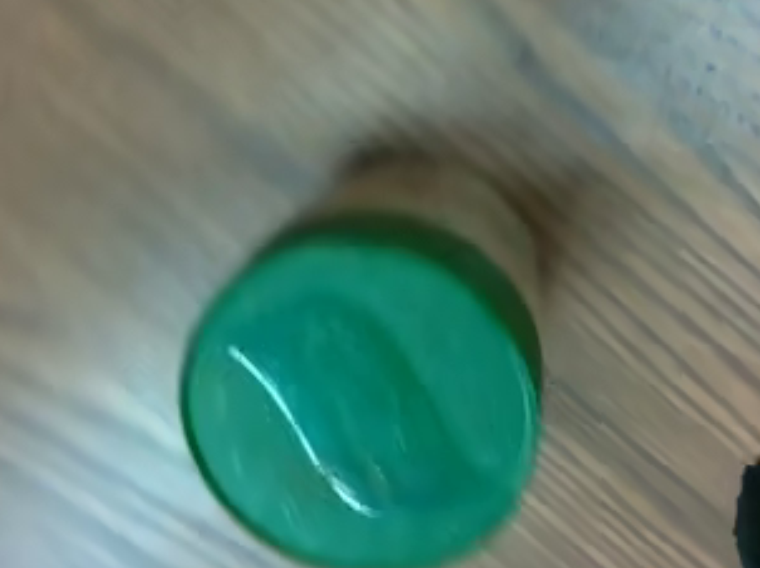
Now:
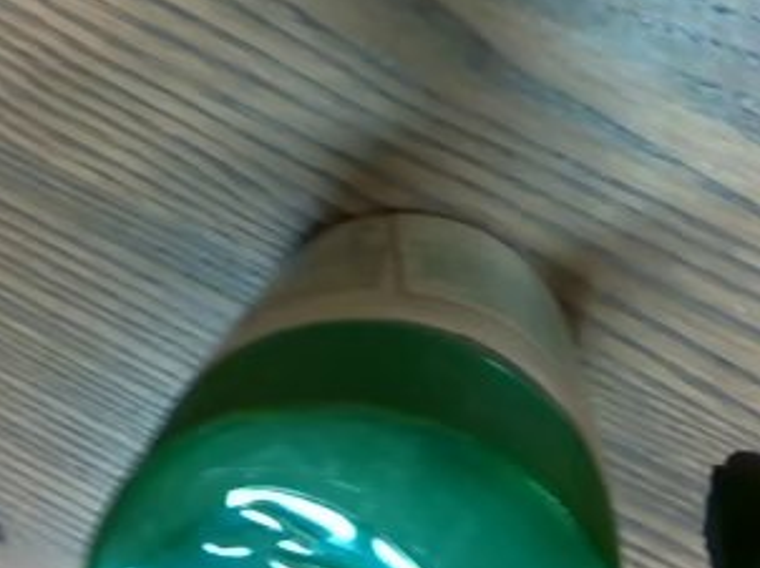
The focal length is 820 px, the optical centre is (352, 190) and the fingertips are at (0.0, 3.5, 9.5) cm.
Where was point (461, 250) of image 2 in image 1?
[479, 196]
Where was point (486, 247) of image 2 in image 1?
[497, 201]
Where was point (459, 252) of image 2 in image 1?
[477, 197]
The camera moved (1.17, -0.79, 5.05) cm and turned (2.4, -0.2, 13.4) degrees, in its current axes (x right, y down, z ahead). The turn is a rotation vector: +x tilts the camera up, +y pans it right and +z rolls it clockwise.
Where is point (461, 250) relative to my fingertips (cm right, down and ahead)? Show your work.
In image 1: (479, 196)
Lens distortion: small
Without the rotation = (479, 196) rotated by (-2.4, 0.2, -13.4) degrees = (484, 200)
Shift in y = 200 − 250 = -50 px
Pixels from centre = 200 − 190 = 10 px
Depth = (focal length × move down − pixels from centre × move ahead) / shift = (820 × (-0.79) − 10 × 5.05) / (-50) = (-647.8 − 50.5) / (-50) = -698.3 / (-50) = 14.0 cm
Right of the camera = (x − centre x) × depth / focal length = (461 − 352) × 14.0 / 820 = 1.9 cm
Down from the camera = (y − centre y) × depth / focal length = (250 − 190) × 14.0 / 820 = 1.0 cm
From the fingertips = (right, down, depth) − fingertips = (1.9, 1.0, 14.0) − (0.0, 3.5, 9.5) = (1.9, -2.5, 4.5) cm
Would closing now pinch that exact spot? no
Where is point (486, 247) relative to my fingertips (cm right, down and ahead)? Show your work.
In image 1: (497, 201)
Lens distortion: small
Without the rotation = (497, 201) rotated by (-2.4, 0.2, -13.4) degrees = (503, 201)
Shift in y = 201 − 247 = -46 px
Pixels from centre = 201 − 190 = 11 px
Depth = (focal length × move down − pixels from centre × move ahead) / shift = (820 × (-0.79) − 11 × 5.05) / (-46) = (-647.8 − 55.55) / (-46) = -703.35 / (-46) = 15.3 cm
Right of the camera = (x − centre x) × depth / focal length = (486 − 352) × 15.3 / 820 = 2.5 cm
Down from the camera = (y − centre y) × depth / focal length = (247 − 190) × 15.3 / 820 = 1.1 cm
From the fingertips = (right, down, depth) − fingertips = (2.5, 1.1, 15.3) − (0.0, 3.5, 9.5) = (2.5, -2.4, 5.8) cm
Would closing now pinch that exact spot? no
